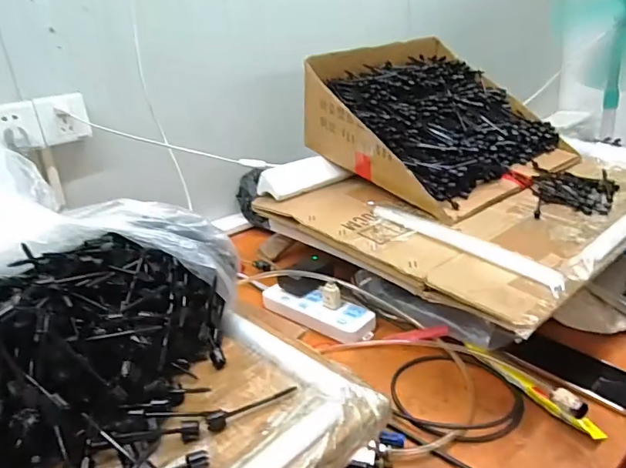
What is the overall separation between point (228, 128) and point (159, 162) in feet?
0.592

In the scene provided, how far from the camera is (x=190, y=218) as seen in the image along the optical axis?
21.45 inches

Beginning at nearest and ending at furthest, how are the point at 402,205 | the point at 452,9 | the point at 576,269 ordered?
the point at 576,269 < the point at 402,205 < the point at 452,9

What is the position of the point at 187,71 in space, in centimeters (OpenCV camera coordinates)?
(-27.7, -36.0, 102.0)

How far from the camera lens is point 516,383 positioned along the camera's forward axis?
0.602 metres

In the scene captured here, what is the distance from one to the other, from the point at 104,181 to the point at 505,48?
6.612ft

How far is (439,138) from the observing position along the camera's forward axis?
86.4 cm

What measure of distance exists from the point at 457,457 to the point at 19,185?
1.909 feet

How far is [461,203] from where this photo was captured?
80.1 centimetres

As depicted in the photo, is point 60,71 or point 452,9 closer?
point 60,71

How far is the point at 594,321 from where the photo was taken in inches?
26.82

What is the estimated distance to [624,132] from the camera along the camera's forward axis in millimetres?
2109

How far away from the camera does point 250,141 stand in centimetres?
113.2

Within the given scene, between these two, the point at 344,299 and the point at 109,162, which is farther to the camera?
the point at 109,162

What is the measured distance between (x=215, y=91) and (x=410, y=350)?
0.741 metres

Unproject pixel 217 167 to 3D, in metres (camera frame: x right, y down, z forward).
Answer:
(-0.230, -0.161, 1.118)

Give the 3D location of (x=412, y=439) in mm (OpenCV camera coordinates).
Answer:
(116, 239, 537)

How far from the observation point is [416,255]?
681 mm

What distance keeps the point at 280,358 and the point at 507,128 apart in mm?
710

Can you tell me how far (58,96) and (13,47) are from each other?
11.3 centimetres

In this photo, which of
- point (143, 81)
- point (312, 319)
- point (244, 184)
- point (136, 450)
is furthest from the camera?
point (244, 184)

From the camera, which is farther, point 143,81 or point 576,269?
point 143,81

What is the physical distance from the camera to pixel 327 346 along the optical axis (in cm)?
70.6
